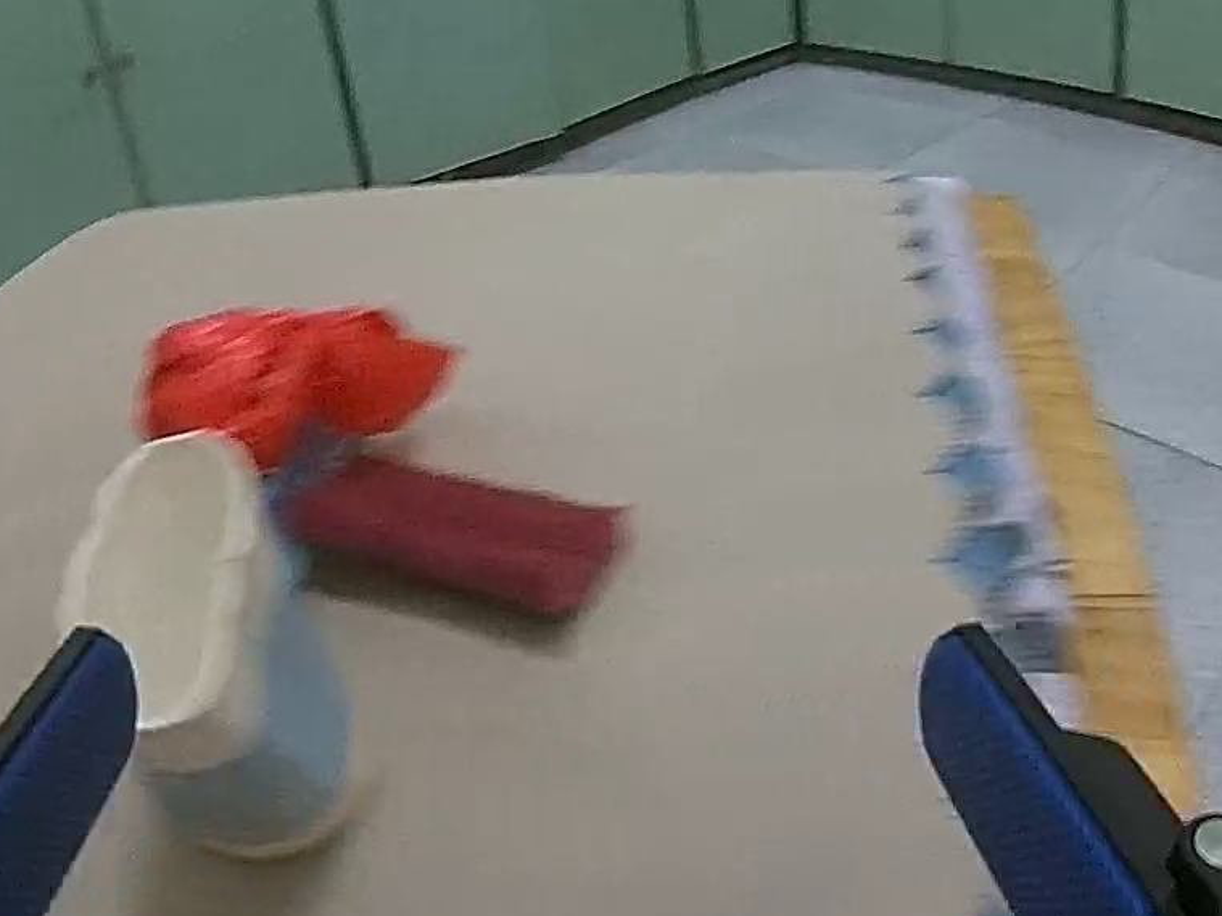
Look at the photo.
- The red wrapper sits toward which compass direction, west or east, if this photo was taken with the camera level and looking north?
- West
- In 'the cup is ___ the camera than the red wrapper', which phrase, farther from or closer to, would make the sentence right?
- Closer to
